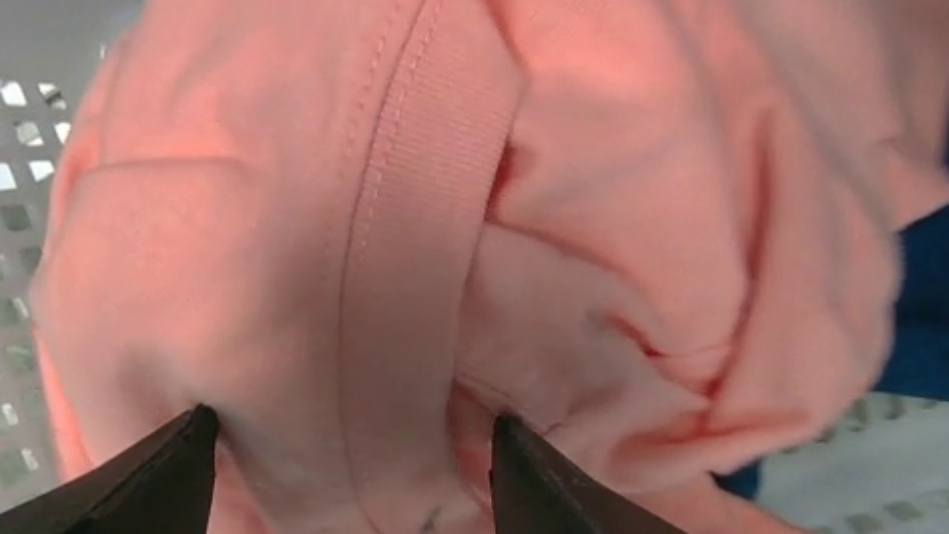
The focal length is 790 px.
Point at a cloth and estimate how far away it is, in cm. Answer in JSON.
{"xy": [458, 137], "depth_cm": 11.7}
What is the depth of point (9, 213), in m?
0.178
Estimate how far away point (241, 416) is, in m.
0.132
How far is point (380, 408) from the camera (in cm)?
13.3
